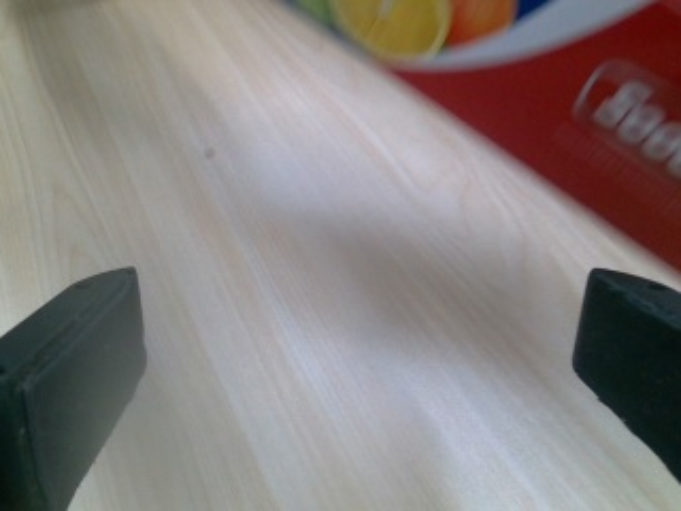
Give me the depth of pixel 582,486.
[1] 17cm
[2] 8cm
[1]
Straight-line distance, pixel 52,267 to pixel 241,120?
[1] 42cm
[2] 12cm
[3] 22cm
[2]
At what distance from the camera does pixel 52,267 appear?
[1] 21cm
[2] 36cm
[1]
